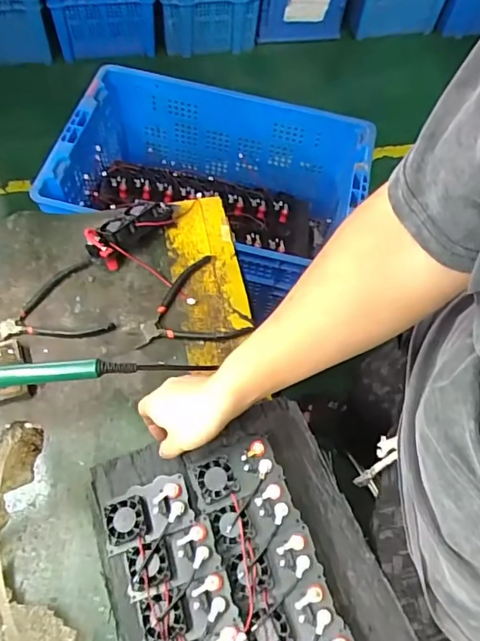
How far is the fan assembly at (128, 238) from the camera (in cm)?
69.0
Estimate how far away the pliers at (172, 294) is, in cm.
65.1
